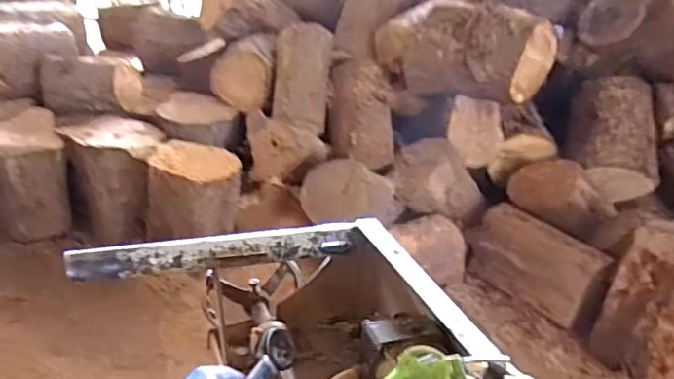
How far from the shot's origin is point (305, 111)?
2.843 m

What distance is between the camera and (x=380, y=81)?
115.62 inches

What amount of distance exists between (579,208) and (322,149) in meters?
1.146

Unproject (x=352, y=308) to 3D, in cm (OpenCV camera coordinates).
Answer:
(2.3, 20.5, 99.8)

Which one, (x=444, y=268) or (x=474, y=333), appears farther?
(x=444, y=268)

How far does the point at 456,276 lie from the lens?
2692 mm

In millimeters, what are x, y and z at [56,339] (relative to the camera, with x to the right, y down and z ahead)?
(-1114, 594, 2100)

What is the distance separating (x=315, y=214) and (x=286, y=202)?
20.7cm

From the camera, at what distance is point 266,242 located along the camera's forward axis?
0.857 metres

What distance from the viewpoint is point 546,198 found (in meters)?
2.777

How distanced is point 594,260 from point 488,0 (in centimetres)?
119.3

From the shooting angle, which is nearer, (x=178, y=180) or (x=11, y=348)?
(x=11, y=348)

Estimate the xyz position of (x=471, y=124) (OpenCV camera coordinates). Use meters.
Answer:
(0.586, -0.284, 2.823)

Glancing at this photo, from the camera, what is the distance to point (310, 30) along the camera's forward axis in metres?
2.838

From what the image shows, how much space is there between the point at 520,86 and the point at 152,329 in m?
1.831

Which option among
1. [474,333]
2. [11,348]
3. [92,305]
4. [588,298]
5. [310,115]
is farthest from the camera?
[310,115]

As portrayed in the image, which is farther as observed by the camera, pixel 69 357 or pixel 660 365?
pixel 660 365

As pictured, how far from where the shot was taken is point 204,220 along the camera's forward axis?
2.434 meters

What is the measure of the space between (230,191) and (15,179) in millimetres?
966

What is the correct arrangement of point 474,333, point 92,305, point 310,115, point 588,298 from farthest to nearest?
point 310,115, point 588,298, point 92,305, point 474,333

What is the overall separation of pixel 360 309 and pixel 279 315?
0.479 ft

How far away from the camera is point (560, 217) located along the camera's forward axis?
8.925 feet

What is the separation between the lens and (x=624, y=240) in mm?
2551
